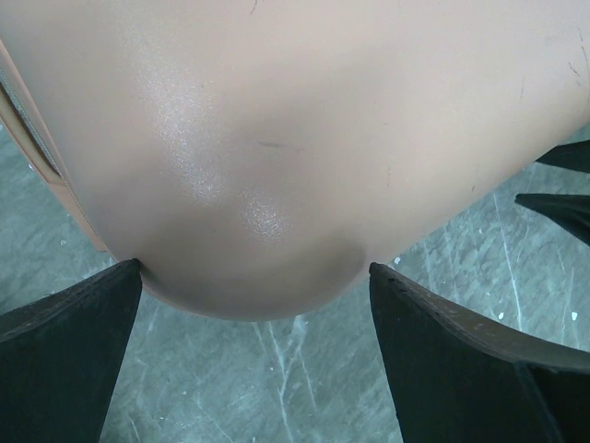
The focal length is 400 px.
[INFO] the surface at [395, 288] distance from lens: 4.8 inches
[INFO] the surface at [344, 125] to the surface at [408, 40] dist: 1.6 inches
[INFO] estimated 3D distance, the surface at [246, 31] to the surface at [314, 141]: 1.6 inches
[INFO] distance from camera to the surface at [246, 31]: 4.8 inches
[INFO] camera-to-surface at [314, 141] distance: 5.3 inches
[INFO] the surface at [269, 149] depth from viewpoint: 5.1 inches
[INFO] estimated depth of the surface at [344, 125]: 5.4 inches
